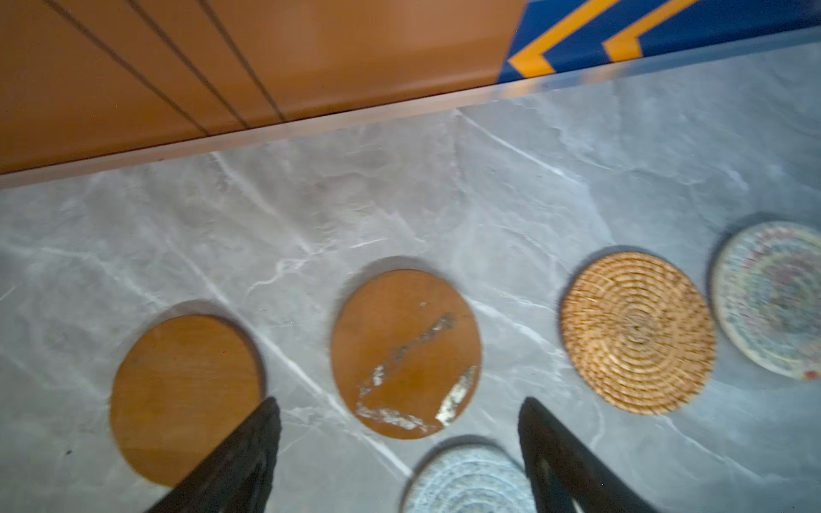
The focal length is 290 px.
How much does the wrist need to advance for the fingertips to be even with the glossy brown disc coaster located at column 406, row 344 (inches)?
3.7

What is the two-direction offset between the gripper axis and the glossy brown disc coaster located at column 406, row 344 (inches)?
right: 0.3 / down: 2.4

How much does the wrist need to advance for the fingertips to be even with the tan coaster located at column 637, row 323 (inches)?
4.0

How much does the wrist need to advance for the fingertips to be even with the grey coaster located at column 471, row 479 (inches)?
2.0

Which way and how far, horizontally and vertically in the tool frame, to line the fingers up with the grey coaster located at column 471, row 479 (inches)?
right: 2.0 / down: 5.4

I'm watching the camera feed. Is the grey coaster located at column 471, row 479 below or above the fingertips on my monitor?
below

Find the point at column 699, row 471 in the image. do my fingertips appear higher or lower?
higher

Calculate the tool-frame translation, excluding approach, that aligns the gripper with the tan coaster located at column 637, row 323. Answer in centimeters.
right: 17.5 / down: 5.0

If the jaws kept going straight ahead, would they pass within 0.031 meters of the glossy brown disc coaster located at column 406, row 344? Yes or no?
no

